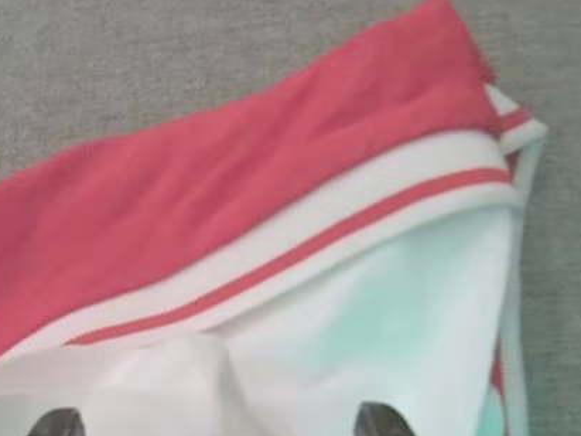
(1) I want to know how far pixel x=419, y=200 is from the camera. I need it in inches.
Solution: 5.7
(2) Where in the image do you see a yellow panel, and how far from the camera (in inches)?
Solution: not in frame
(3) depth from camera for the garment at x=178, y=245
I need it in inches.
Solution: 6.2
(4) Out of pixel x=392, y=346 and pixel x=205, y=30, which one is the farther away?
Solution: pixel x=205, y=30
